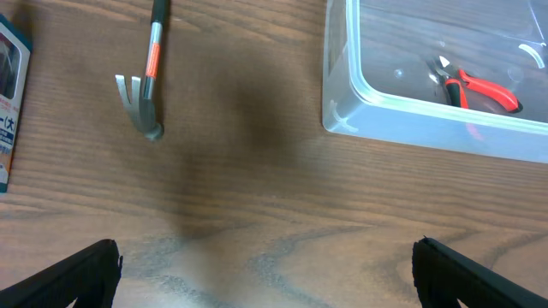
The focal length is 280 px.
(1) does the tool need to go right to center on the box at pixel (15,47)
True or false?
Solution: false
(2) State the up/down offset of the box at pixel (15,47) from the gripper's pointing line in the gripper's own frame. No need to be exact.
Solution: up 5 cm
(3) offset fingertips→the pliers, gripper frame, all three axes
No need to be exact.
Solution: right 20 cm, up 1 cm and forward 25 cm
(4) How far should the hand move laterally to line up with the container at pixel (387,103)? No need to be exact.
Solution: right 7 cm
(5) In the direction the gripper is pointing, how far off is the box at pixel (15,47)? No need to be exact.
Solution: approx. 17 cm
